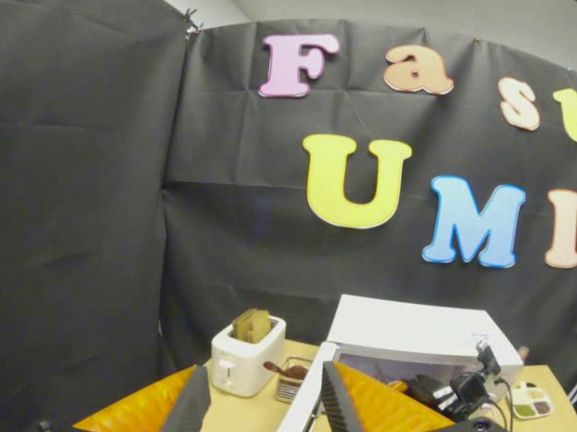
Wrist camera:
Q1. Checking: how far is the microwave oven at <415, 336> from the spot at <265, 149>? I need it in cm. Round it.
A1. 79 cm

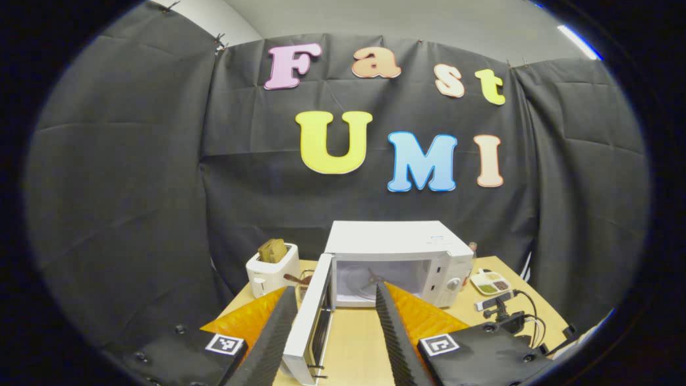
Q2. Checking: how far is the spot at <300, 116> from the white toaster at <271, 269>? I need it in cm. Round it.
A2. 75 cm

